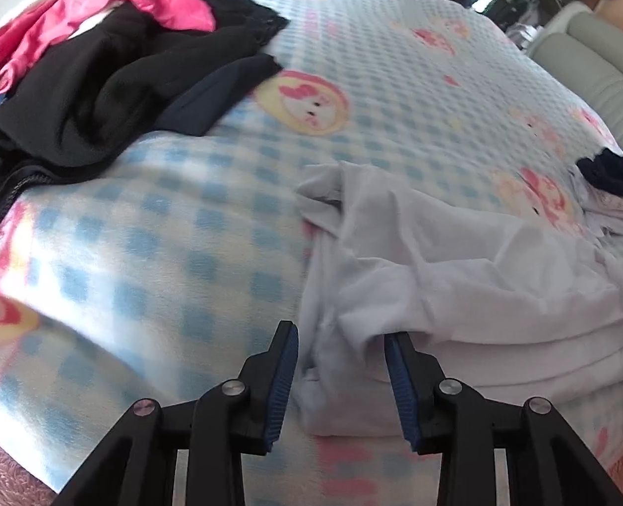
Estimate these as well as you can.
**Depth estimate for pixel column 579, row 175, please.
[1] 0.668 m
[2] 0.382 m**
2

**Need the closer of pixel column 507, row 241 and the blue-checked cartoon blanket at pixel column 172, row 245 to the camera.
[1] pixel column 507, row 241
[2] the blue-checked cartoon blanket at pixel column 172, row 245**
2

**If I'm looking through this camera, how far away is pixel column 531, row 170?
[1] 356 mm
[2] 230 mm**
1

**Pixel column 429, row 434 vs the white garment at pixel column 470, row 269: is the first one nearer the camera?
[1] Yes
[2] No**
1

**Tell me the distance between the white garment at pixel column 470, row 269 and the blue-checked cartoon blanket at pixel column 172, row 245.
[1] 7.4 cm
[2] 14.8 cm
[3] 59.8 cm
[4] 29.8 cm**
2

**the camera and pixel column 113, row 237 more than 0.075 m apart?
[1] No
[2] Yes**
2

